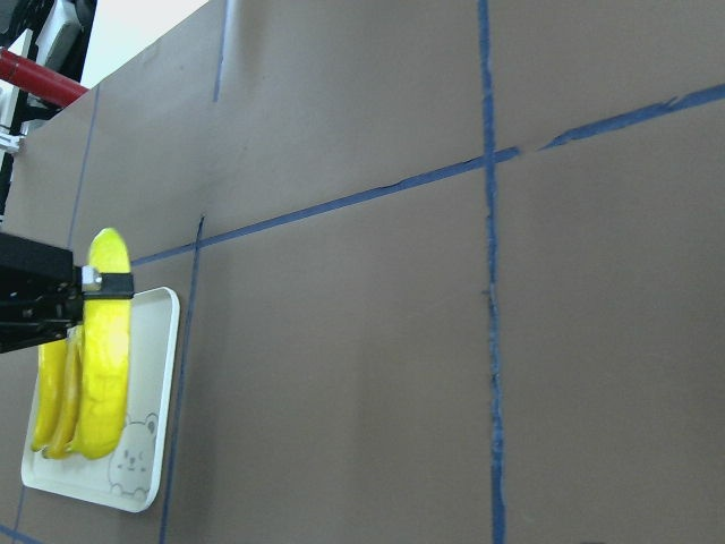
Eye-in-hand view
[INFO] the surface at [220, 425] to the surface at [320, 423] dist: 15 centimeters
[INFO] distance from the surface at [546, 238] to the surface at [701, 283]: 10 centimeters
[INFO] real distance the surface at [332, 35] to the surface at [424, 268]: 32 centimeters
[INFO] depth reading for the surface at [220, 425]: 56 centimeters
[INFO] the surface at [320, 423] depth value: 48 centimeters
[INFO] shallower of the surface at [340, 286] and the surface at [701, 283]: The surface at [701, 283]
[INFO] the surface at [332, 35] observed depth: 59 centimeters
